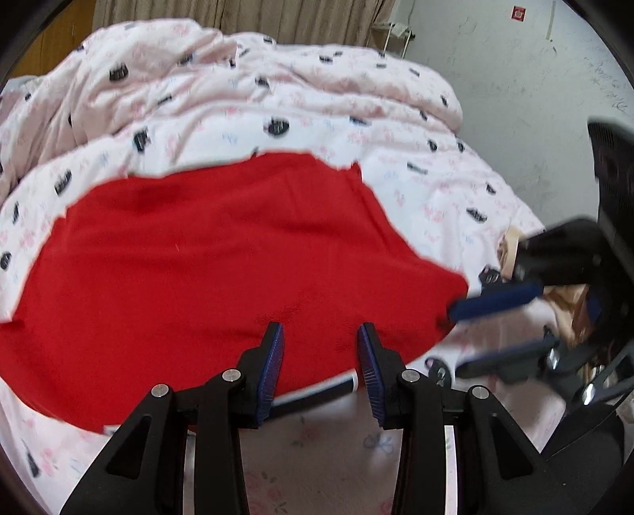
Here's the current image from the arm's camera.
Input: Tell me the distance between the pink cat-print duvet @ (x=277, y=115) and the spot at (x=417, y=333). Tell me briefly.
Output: Around 28.2cm, point to point.
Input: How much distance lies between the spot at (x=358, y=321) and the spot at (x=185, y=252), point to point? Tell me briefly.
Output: 11.9cm or so.
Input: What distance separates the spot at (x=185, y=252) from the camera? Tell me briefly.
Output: About 14.4cm.
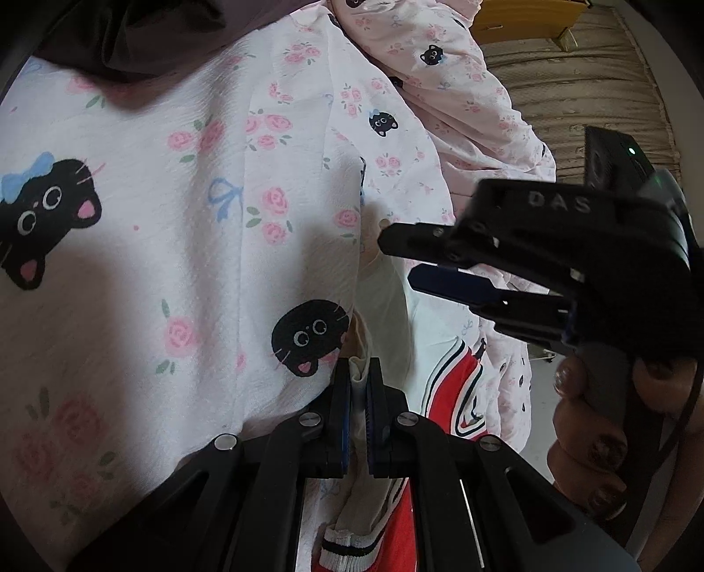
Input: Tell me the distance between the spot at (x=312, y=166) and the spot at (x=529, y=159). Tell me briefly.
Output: Around 37.4cm, point to point.
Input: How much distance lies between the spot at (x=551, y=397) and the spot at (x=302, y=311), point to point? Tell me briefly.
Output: 208.2cm or so.
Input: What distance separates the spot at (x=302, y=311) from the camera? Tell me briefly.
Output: About 9.8cm.
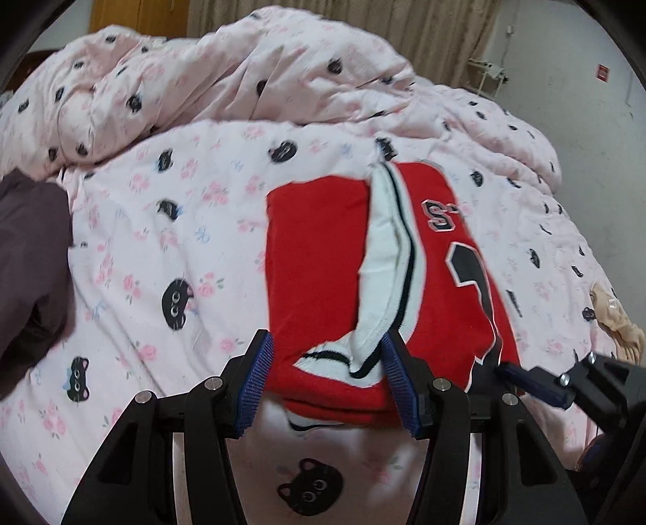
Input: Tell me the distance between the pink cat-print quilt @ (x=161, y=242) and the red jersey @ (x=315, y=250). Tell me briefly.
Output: Around 12.5cm, point to point.
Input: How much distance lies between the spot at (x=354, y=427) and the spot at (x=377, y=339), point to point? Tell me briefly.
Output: 4.9cm or so.
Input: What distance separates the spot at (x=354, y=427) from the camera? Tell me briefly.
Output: About 11.0cm.
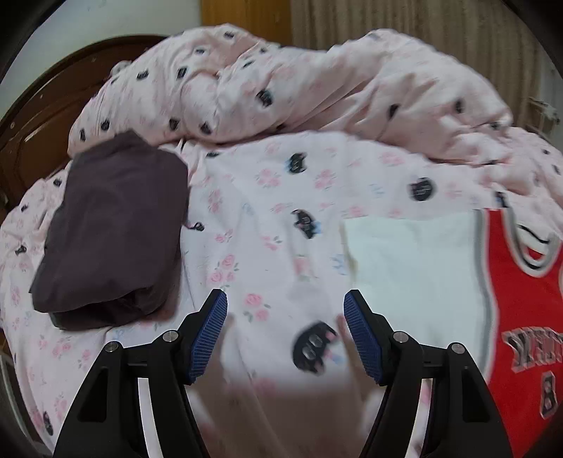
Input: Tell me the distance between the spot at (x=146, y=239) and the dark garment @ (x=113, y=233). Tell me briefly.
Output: Around 2.7cm, point to point.
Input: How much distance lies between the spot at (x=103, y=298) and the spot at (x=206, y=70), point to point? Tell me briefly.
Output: 44.6cm or so.
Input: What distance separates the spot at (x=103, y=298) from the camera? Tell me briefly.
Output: About 10.6cm.
